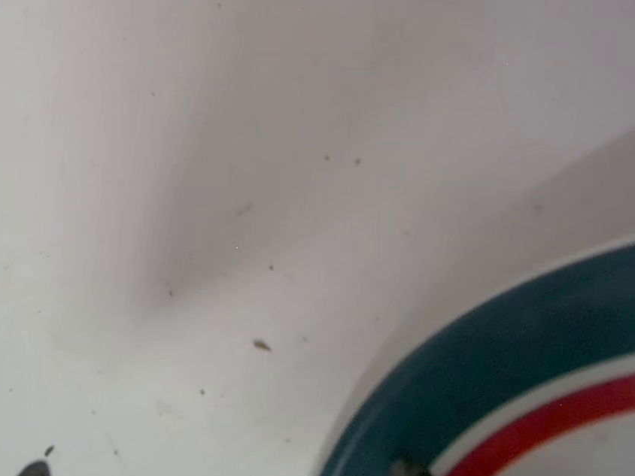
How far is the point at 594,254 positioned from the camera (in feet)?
0.31

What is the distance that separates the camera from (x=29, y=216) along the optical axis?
12.4 cm

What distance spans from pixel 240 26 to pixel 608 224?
0.07 m

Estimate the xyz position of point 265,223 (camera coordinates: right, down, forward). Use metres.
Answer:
(-0.012, -0.003, 0.108)

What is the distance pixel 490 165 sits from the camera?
96 millimetres

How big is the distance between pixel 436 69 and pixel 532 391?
0.05 metres

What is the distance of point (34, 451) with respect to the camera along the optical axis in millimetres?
135

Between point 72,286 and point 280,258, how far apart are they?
2.28 inches

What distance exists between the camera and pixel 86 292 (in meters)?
0.12

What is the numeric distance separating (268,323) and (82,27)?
0.263 ft

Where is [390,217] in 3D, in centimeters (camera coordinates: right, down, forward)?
(1.3, -0.4, 10.1)

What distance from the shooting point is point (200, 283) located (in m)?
0.11

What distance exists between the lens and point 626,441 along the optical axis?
0.10 m

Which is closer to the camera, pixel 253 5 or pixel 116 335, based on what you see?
pixel 253 5

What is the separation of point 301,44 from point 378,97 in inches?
0.72

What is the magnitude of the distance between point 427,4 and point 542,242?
0.04 meters

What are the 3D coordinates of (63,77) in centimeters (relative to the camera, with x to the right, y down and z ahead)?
(-6.4, -3.8, 11.6)

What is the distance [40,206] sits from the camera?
123 millimetres

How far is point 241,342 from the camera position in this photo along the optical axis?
0.371ft

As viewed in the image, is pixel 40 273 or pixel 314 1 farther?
pixel 40 273
